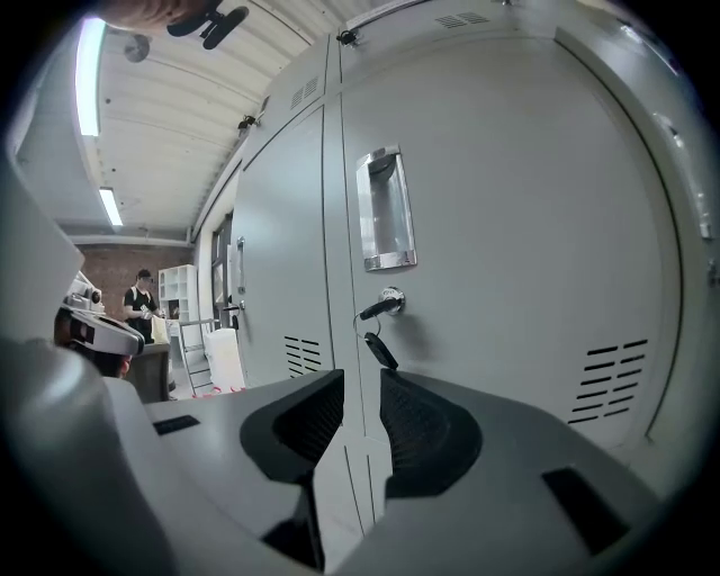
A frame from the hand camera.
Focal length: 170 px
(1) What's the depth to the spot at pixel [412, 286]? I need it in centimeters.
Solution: ~11.8 centimeters
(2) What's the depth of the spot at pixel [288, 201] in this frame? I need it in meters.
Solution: ~0.197 meters
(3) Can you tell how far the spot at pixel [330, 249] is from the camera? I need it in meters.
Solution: ~0.159 meters
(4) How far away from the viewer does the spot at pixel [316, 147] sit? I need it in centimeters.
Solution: ~17.1 centimeters
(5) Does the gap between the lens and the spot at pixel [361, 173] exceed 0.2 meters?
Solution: no
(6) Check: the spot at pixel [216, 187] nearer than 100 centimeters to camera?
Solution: no
